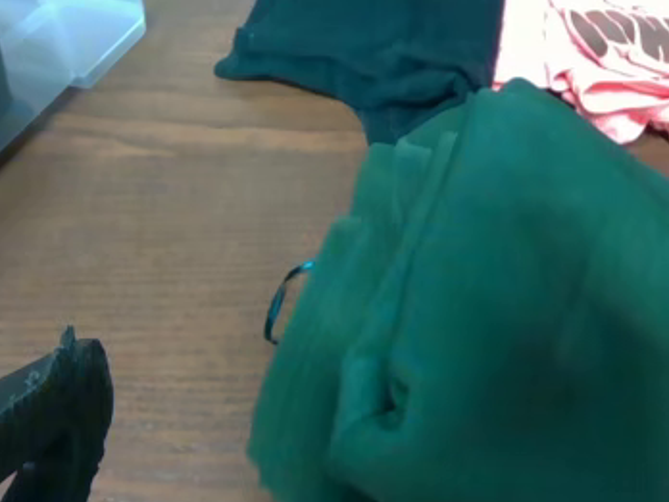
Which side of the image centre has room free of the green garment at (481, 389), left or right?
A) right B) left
B

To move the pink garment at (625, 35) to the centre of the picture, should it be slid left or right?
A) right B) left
B

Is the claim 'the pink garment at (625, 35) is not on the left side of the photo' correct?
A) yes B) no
A

